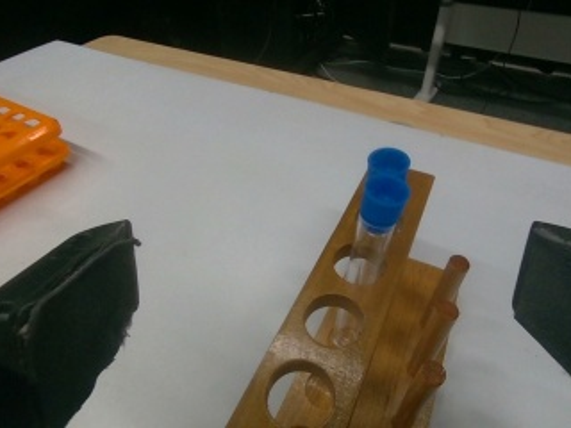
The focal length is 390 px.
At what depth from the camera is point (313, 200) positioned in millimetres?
321

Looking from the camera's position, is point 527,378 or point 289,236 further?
point 289,236

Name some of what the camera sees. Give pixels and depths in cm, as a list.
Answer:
- wooden rack [336, 355]: 13.5 cm

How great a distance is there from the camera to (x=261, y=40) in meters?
1.55

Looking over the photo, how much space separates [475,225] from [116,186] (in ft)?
0.98

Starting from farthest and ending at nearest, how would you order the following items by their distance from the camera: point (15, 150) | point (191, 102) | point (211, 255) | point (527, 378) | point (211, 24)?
1. point (211, 24)
2. point (191, 102)
3. point (15, 150)
4. point (211, 255)
5. point (527, 378)

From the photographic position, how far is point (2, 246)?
11.53 inches

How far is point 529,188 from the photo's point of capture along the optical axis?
0.32 metres

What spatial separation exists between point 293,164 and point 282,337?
0.766 ft

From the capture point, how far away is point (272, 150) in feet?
1.23

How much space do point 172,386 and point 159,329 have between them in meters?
0.04

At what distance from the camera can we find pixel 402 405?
0.545 feet

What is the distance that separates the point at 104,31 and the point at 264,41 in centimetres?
59.7

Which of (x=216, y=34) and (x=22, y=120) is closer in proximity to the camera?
(x=22, y=120)

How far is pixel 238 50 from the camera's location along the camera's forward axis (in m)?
1.60

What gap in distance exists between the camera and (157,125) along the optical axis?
0.41 metres

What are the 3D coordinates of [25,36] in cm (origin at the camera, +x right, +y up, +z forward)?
(-76.1, 52.1, 112.5)

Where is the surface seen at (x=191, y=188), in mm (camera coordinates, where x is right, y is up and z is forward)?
(-81, 23, 337)
